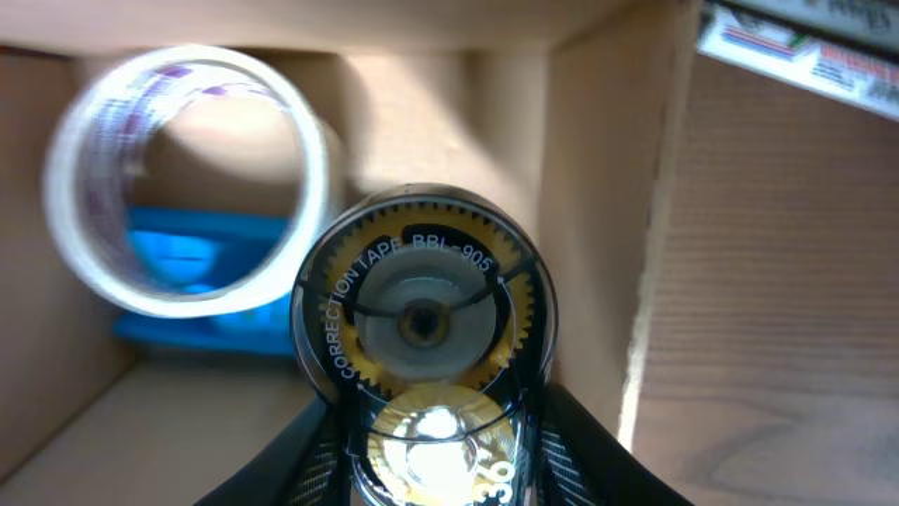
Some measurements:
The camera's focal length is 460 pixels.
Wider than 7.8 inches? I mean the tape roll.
No
